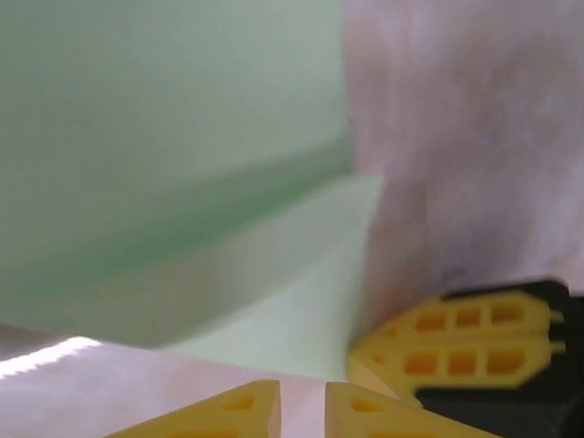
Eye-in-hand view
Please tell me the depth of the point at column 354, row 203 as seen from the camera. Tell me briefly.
137 millimetres, roughly.
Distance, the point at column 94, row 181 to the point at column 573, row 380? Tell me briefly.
It comes to 115 millimetres.
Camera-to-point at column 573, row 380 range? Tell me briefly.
103 millimetres from the camera.
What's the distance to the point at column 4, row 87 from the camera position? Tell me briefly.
It's roughly 83 millimetres from the lens.
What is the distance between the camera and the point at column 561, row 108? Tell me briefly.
That's 184 millimetres.
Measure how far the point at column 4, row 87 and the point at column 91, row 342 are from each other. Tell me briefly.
That's roughly 56 millimetres.
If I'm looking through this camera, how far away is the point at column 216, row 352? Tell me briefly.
It's 125 millimetres away.
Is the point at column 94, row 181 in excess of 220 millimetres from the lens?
No.
